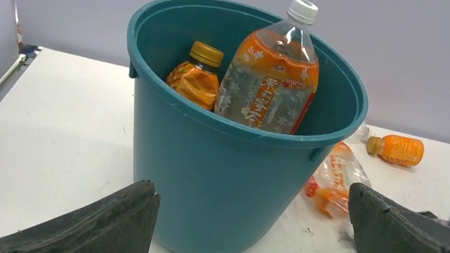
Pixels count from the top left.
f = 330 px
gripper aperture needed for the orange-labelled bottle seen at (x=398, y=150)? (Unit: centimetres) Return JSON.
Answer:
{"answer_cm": 6.5}
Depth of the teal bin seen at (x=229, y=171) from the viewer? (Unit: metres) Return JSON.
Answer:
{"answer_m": 0.282}
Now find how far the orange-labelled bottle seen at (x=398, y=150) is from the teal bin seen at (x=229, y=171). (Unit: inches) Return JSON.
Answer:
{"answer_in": 22.0}
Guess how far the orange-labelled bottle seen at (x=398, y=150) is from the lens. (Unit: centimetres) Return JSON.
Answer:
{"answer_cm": 73.1}
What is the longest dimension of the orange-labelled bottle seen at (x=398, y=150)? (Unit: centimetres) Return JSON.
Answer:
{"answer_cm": 12.5}
